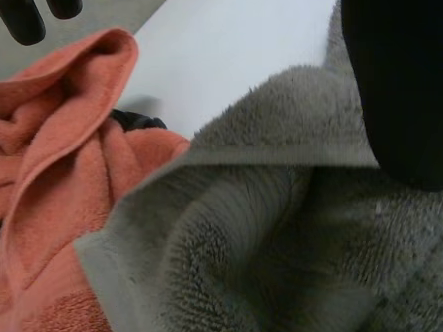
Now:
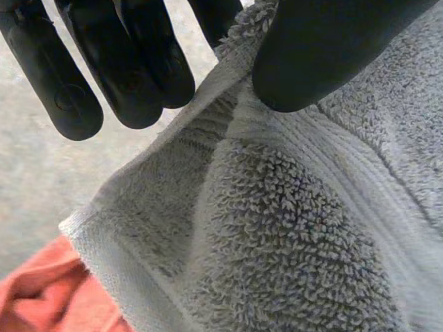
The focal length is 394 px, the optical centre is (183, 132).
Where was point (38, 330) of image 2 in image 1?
[5, 149]
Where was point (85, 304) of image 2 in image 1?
[57, 123]
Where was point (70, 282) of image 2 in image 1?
[42, 106]
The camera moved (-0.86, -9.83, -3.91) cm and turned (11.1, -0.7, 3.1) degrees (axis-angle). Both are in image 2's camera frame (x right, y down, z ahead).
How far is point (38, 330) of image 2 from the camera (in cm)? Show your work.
Match in image 1: (5, 149)
Lens distortion: small
Corrected for the turn = (5, 149) rotated by (-11.1, 0.7, -3.1) degrees = (9, 237)
Parallax in y = 237 - 330 = -93 px
Pixels from centre = 237 - 132 = 105 px
Depth = (focal length · move down - pixels from centre · move ahead) / parallax = (394 · (-9.83) - 105 · (-3.91)) / (-93) = (-3873.02 - (-410.55)) / (-93) = -3462.47 / (-93) = 37.2 cm
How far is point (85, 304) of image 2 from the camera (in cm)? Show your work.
Match in image 1: (57, 123)
Lens distortion: small
Corrected for the turn = (57, 123) rotated by (-11.1, 0.7, -3.1) degrees = (62, 207)
Parallax in y = 207 - 304 = -97 px
Pixels from centre = 207 - 132 = 75 px
Depth = (focal length · move down - pixels from centre · move ahead) / parallax = (394 · (-9.83) - 75 · (-3.91)) / (-97) = (-3873.02 - (-293.25)) / (-97) = -3579.77 / (-97) = 36.9 cm
